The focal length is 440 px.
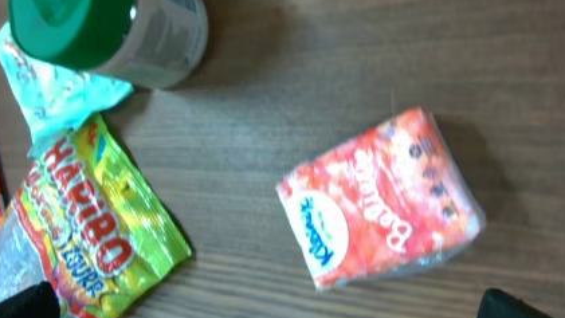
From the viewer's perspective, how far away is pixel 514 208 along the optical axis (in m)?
0.178

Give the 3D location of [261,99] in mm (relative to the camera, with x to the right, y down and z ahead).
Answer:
(-12, -32, 236)

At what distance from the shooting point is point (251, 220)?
23.6 cm

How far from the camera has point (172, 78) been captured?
246 mm

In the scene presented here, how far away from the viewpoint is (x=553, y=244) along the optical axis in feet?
0.563

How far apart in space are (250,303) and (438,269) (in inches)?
3.93

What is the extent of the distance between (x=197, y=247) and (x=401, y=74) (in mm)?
147

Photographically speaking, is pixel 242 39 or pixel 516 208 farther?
pixel 242 39

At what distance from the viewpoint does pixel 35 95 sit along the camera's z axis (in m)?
0.290

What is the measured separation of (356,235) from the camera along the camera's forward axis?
170 millimetres

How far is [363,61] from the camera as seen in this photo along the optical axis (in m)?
0.210

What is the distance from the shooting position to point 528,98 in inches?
6.98

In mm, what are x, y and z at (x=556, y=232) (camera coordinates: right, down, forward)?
(105, 28, 171)

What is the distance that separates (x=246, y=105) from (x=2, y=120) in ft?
0.805

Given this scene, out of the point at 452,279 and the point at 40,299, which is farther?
the point at 452,279

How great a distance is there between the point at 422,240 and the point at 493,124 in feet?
0.207

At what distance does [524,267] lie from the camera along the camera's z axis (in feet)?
0.577

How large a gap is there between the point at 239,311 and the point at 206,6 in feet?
0.581

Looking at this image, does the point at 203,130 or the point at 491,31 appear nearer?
the point at 491,31

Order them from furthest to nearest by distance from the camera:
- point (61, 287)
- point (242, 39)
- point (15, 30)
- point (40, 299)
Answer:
point (61, 287) > point (242, 39) > point (15, 30) > point (40, 299)

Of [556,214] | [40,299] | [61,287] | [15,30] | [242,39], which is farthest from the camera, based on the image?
[61,287]

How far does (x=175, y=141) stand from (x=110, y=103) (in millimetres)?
51

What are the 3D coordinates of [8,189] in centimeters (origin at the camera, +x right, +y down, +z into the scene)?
(-22.3, 2.5, 34.5)
